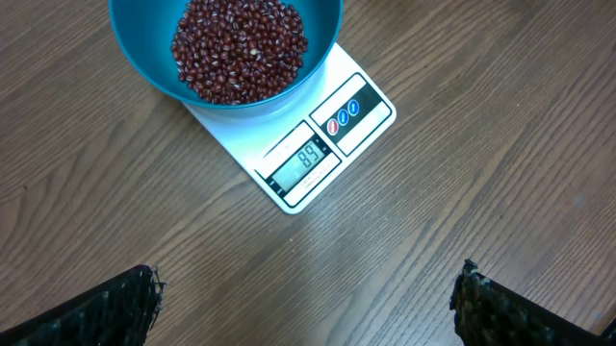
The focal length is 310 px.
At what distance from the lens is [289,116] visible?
0.979ft

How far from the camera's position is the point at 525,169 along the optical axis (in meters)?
0.333

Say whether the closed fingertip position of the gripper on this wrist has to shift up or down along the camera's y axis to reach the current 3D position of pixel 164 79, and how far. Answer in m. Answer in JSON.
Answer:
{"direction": "up", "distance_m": 0.108}

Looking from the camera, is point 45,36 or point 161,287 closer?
point 161,287

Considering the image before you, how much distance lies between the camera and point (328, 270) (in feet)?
1.006

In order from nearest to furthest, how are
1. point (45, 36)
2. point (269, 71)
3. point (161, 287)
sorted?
point (269, 71) → point (161, 287) → point (45, 36)

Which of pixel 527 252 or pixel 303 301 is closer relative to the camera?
pixel 303 301

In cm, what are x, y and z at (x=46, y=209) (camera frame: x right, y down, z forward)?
(-25.1, 3.3, 29.6)

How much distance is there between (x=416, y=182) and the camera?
1.060 ft

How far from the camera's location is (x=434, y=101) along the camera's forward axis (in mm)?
335

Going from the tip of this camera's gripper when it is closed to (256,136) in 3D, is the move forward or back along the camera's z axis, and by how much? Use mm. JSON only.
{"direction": "forward", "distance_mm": 199}

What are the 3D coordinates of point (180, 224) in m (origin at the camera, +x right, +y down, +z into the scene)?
(-0.125, 0.049, 0.302)

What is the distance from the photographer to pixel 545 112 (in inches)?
13.47

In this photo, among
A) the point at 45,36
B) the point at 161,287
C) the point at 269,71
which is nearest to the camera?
the point at 269,71

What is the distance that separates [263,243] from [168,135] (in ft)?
0.471

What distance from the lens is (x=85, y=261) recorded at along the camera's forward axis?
29.2 cm

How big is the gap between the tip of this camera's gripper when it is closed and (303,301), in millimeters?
225

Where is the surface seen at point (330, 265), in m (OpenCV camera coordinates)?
(0.021, 0.090, 0.307)

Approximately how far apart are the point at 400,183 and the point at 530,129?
16.0 cm

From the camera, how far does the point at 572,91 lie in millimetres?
347

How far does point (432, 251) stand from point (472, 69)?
0.666ft

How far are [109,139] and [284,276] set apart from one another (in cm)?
21.9

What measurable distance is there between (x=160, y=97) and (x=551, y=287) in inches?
17.62

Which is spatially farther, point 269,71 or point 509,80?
point 509,80

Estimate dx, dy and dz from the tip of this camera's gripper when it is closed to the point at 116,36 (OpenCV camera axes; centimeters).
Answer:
(-13.1, -12.8, 11.6)

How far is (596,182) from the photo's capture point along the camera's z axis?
337mm

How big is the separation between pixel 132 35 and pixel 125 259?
0.201 metres
